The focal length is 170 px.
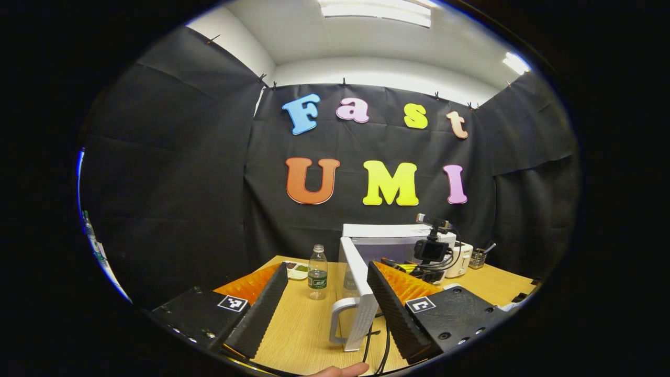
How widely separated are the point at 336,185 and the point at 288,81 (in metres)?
1.053

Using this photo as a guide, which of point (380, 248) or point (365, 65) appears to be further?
point (365, 65)

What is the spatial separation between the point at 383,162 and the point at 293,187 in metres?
0.547

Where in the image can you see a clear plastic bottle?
[317,273]

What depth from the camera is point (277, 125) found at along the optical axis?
3.095ft

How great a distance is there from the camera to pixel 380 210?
904 millimetres

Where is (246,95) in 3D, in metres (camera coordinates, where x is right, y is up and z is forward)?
(-0.539, 0.677, 0.777)

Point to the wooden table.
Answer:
[306,335]

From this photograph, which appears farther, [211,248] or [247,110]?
[247,110]

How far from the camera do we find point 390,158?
3.100 ft

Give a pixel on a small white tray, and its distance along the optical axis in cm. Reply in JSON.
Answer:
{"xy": [296, 270], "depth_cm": 59.9}

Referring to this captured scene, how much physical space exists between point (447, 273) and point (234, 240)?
100.5cm

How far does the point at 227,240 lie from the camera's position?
2.267 feet

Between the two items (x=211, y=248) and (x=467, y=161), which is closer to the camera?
(x=211, y=248)

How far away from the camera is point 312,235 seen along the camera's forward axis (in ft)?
2.854

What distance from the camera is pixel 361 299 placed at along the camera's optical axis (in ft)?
0.539

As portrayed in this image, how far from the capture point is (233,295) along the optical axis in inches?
2.87

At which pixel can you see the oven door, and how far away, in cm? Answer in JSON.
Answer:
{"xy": [361, 293], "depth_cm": 16.9}

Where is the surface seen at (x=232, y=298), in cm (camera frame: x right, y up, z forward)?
(-5.8, -7.1, 6.4)

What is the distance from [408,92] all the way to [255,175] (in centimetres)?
127.4

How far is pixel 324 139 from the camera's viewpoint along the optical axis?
0.951 metres

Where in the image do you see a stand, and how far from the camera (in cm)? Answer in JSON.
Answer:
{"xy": [432, 246], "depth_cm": 33.7}
